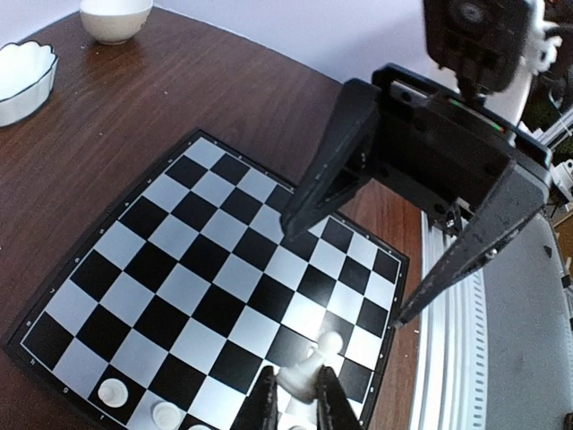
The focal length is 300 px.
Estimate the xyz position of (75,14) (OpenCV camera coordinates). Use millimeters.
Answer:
(-411, -391, 366)

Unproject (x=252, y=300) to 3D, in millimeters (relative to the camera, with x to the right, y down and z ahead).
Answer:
(-33, 61, 232)

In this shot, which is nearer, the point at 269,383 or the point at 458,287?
the point at 269,383

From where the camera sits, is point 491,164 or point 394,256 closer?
point 491,164

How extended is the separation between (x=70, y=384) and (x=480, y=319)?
0.451m

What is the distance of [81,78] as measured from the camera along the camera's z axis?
0.298m

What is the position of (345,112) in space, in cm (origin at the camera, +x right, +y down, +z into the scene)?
(2.3, -5.1, 13.1)

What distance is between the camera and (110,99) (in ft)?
0.979

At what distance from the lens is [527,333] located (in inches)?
14.74

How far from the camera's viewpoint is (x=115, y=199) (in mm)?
243

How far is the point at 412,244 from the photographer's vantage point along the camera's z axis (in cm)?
36.5

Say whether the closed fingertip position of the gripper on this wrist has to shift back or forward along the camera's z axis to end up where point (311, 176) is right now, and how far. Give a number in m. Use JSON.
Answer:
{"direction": "forward", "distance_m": 0.034}

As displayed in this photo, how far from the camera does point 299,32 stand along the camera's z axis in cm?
50.3

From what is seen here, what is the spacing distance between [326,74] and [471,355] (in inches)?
21.62

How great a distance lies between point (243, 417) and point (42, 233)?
0.249m

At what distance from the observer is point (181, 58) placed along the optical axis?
0.389 metres

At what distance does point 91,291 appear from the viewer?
18.4 centimetres

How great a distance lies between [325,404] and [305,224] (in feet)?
0.278

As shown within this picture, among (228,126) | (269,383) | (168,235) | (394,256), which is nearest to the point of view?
(269,383)

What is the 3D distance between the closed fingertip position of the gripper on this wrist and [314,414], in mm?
143

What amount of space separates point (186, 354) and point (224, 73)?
0.383 meters

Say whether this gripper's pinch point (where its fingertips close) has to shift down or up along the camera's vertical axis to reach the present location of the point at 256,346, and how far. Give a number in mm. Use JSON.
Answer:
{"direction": "down", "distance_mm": 40}

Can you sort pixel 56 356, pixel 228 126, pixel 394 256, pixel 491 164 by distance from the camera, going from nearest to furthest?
pixel 491 164, pixel 56 356, pixel 394 256, pixel 228 126

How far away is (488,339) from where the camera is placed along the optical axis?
33.1cm

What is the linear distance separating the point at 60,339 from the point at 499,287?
1.788ft

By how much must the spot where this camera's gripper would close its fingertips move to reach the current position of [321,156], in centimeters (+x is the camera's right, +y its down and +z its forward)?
(1.1, -8.2, 3.5)

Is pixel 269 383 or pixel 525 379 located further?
pixel 525 379
